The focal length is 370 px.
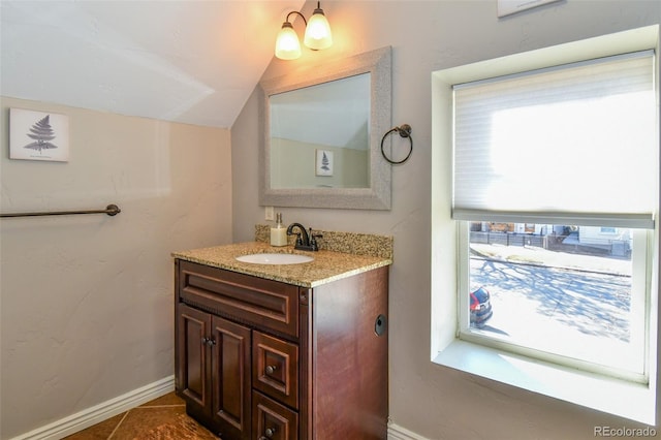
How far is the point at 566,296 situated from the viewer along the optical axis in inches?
59.2

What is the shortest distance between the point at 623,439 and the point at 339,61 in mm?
1902

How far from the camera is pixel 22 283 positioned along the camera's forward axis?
1691mm

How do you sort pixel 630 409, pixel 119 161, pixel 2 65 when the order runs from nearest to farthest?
pixel 630 409, pixel 2 65, pixel 119 161

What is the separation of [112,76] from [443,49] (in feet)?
5.12

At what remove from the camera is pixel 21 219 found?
1674 mm

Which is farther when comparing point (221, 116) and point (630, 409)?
point (221, 116)

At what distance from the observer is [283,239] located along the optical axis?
208cm

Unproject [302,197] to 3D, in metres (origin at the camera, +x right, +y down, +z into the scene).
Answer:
(-0.16, -0.12, 2.06)

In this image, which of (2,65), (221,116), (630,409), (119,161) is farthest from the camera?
(221,116)

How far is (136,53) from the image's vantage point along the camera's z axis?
70.0 inches

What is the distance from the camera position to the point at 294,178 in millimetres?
2131

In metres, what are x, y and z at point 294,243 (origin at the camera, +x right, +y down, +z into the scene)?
(-0.20, 0.13, 2.10)

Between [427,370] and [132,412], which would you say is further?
[132,412]

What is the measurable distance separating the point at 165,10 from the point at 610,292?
2.20m

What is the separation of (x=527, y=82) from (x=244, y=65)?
148cm

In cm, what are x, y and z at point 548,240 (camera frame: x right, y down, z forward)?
(90, 8, 152)

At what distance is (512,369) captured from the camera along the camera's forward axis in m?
1.50

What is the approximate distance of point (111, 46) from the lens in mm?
1690

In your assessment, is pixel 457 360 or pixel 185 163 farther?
pixel 185 163

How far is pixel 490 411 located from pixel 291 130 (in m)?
1.70

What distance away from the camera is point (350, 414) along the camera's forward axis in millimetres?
1521

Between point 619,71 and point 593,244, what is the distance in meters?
0.63
